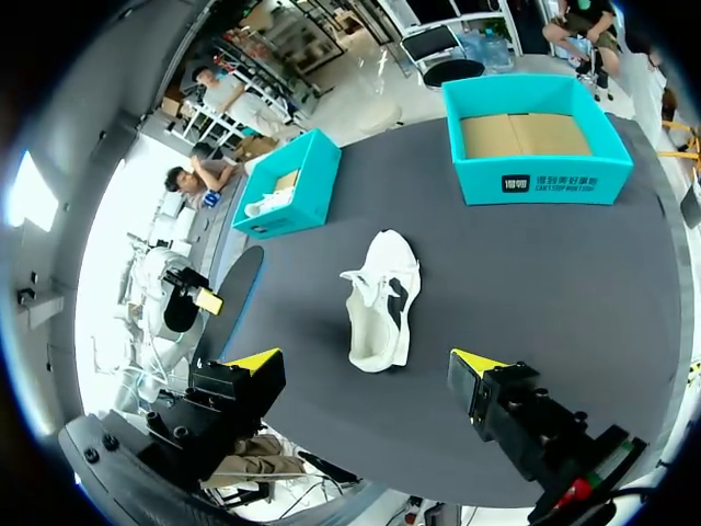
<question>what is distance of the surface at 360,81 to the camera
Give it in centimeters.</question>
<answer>~239.9 centimeters.</answer>
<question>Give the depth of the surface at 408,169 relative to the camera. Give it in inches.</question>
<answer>~22.2 inches.</answer>
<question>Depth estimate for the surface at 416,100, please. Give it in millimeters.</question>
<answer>~1740 millimeters.</answer>
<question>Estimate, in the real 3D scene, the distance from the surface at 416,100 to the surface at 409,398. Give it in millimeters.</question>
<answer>~2341 millimeters.</answer>
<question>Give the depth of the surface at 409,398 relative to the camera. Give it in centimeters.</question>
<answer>~40.5 centimeters.</answer>
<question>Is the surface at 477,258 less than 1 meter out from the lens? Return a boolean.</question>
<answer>True</answer>
